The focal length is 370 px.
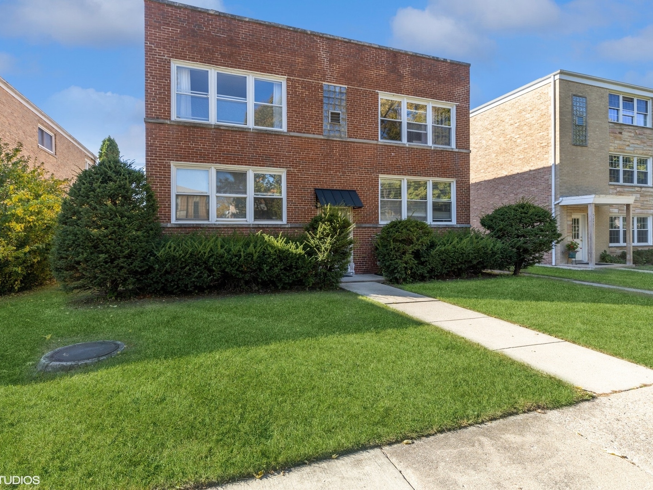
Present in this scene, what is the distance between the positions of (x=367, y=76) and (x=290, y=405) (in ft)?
38.9

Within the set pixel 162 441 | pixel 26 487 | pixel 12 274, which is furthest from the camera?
pixel 12 274

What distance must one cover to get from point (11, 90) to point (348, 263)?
53.4 ft

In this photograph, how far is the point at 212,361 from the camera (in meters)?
4.10

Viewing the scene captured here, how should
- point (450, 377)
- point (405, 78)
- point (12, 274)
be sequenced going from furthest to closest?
point (405, 78) → point (12, 274) → point (450, 377)

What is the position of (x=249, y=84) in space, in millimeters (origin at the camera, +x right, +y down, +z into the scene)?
(-2346, -4855, 11051)

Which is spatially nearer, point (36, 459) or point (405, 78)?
point (36, 459)

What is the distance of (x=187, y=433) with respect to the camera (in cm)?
267

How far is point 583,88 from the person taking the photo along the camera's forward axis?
1822cm

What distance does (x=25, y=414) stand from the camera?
2919 millimetres

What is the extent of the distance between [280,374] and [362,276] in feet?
27.6

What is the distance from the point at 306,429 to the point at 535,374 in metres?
2.62

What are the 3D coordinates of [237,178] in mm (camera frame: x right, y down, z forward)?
(-2680, -1992, 10952)

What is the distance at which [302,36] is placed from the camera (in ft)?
38.2

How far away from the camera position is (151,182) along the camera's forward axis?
370 inches

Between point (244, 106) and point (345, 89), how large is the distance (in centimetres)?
347

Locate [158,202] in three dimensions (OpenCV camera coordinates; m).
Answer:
(-4.58, -1.17, 9.90)

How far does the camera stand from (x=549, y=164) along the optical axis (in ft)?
58.6

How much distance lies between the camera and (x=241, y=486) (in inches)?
86.4

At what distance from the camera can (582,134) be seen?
1818 cm

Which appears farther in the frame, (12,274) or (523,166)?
(523,166)

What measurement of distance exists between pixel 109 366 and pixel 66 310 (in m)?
3.77

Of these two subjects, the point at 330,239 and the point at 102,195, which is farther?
the point at 330,239
